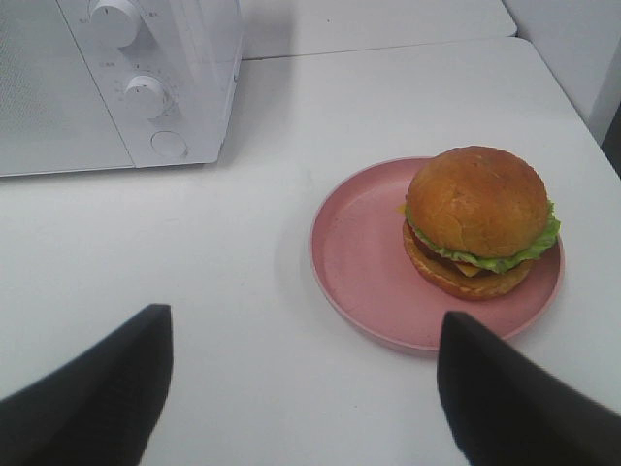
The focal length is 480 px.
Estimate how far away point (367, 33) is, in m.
0.724
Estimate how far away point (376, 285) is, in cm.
41.6
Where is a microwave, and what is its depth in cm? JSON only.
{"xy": [113, 83], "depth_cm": 46.2}
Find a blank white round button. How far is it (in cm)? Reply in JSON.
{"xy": [169, 145], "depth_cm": 51.5}
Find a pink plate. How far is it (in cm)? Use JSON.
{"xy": [365, 274], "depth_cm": 42.5}
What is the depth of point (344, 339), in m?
0.389
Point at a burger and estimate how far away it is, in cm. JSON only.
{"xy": [479, 223], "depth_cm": 34.2}
